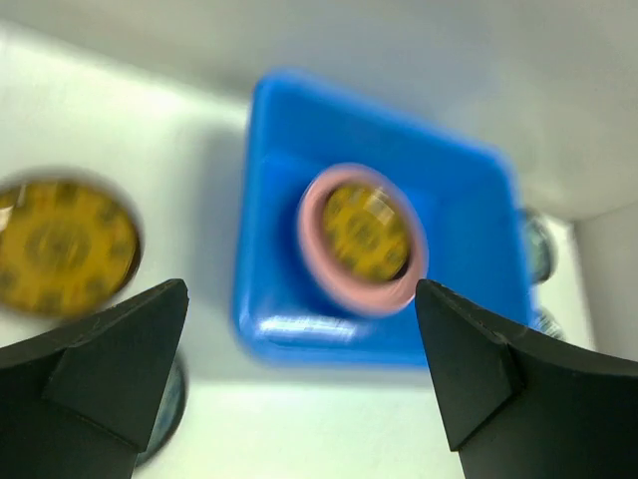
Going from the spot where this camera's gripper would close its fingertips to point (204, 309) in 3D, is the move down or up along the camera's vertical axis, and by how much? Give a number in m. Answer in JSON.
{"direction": "down", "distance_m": 0.055}

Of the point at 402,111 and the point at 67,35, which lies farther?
the point at 402,111

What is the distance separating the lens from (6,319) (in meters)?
0.349

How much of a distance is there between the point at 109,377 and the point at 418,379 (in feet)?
1.634

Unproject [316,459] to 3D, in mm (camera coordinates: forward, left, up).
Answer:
(436, 5, -241)

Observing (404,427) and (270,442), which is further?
(404,427)

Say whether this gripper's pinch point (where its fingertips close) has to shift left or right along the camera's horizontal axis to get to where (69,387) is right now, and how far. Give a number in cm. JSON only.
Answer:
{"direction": "left", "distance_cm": 4.5}

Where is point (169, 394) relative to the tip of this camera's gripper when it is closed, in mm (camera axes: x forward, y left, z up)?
(234, 144, -132)

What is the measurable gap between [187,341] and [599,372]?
16.06 inches

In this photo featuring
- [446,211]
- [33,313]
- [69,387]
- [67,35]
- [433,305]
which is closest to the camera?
[69,387]

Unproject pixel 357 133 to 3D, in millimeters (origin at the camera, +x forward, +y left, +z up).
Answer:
(498, -46, 143)

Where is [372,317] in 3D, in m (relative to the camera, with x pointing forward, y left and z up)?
(0.522, -0.068, -0.097)

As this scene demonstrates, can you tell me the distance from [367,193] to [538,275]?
15.68 inches

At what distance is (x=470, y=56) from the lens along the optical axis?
0.464 m

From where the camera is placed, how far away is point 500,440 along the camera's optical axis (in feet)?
0.273

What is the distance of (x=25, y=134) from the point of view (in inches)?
15.91

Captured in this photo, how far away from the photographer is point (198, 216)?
462 mm

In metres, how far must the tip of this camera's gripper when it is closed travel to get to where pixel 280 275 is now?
0.333

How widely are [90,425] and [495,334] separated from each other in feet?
0.307

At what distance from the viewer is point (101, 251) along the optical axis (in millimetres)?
396

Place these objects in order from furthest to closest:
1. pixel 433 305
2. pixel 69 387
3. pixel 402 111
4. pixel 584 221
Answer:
1. pixel 584 221
2. pixel 402 111
3. pixel 433 305
4. pixel 69 387

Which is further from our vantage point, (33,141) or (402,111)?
(402,111)

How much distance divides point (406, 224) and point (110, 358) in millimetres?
493

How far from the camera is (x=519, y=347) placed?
8.1 centimetres

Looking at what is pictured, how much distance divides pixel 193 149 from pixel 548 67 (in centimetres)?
44.9

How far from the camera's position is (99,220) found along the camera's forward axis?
404 mm

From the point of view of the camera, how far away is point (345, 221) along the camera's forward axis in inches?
20.02
